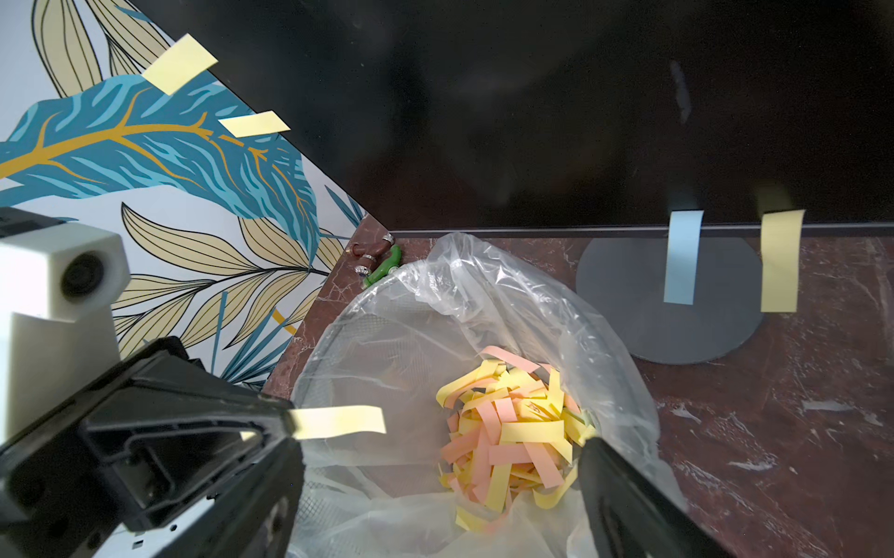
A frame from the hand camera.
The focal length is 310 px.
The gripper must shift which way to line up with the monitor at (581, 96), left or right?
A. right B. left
A
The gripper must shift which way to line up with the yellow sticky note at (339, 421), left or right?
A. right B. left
B
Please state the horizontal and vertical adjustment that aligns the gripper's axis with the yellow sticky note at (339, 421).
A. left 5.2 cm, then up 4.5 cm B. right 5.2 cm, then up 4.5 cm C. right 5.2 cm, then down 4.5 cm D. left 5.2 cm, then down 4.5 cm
D
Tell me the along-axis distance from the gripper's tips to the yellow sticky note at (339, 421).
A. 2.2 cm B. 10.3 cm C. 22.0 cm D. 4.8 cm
D
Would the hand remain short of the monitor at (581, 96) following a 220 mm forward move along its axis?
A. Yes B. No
B
